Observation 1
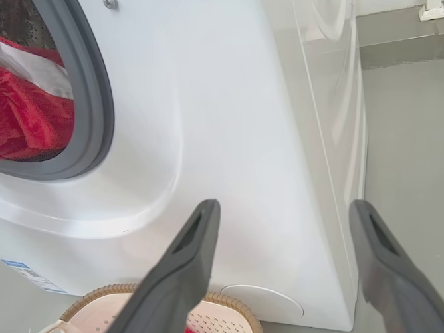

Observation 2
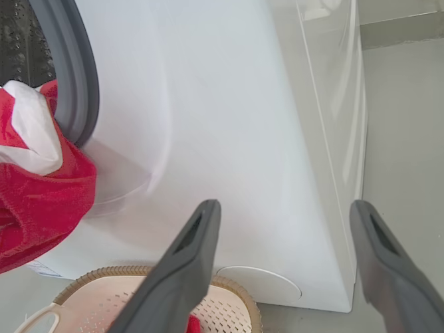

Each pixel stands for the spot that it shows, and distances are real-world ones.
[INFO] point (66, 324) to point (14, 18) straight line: 54.4 centimeters
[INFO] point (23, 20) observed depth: 66.2 centimeters
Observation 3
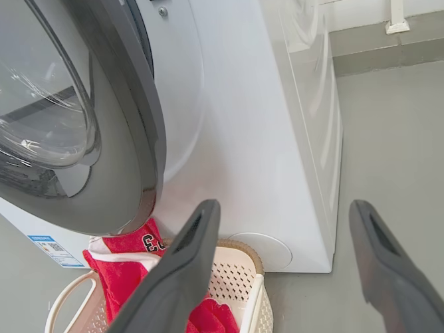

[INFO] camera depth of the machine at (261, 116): 36.6 centimeters
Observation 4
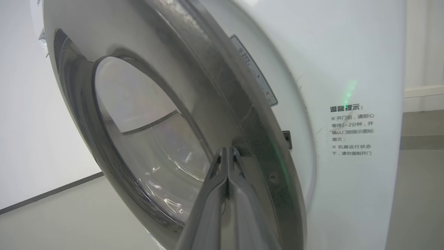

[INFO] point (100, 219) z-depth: 95.6 centimeters
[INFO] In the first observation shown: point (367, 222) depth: 8.8 centimeters
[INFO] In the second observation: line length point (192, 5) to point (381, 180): 52.4 centimeters
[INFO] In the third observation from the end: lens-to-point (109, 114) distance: 30.4 centimeters
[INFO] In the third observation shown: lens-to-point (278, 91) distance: 34.2 centimeters
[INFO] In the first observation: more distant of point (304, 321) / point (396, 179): point (396, 179)
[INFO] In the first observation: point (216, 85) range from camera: 21.4 centimeters
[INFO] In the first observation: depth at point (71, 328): 47.2 centimeters
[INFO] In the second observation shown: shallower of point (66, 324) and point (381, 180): point (66, 324)
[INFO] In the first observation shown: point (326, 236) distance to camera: 28.8 centimeters
